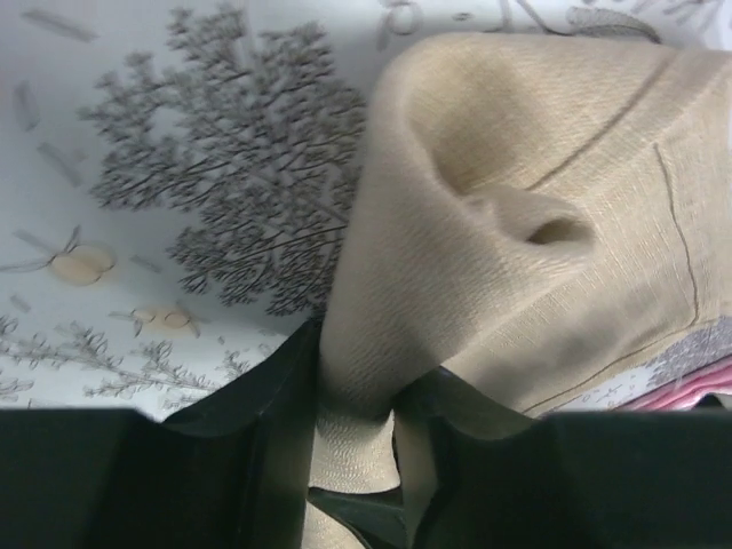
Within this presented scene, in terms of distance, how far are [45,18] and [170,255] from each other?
0.179 ft

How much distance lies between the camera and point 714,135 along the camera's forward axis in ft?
0.412

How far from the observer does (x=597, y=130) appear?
104 millimetres

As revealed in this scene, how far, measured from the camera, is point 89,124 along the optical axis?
0.277 feet

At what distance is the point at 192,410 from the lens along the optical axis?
0.251 feet

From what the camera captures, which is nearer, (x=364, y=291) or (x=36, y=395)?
(x=364, y=291)

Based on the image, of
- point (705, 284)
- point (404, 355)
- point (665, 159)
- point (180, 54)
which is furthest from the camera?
point (705, 284)

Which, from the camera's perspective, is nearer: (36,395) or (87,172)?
(87,172)

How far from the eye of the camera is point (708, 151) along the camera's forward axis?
13.0cm

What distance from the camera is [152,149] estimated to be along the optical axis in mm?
91

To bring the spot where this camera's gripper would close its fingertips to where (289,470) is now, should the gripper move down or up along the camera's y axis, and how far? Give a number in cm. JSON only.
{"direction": "down", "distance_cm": 1.7}

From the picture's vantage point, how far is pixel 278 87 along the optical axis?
8.9 centimetres

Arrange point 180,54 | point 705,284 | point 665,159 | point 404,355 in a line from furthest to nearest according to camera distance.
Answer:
point 705,284
point 665,159
point 404,355
point 180,54

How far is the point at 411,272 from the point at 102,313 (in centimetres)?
8.5

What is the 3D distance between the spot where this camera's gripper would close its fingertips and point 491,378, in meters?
0.082

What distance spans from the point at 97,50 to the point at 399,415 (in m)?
0.092

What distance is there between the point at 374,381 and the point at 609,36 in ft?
0.315

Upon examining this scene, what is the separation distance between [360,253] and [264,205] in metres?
0.028

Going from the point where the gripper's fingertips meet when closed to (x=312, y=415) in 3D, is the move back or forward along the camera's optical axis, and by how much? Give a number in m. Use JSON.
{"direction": "back", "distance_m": 0.030}

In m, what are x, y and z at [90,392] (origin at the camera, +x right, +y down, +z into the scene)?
(-0.086, 0.037, 0.143)

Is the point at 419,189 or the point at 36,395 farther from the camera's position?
the point at 36,395

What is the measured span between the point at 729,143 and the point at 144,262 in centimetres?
16.8

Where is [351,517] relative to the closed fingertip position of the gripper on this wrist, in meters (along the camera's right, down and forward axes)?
(-0.001, 0.081, 0.036)

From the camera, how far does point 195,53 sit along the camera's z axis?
0.265 ft

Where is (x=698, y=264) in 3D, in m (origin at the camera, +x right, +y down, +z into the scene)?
(0.138, -0.006, 0.179)

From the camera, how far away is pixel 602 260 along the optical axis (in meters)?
0.158

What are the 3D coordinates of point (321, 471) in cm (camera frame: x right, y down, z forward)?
(-1.2, 6.4, 14.8)
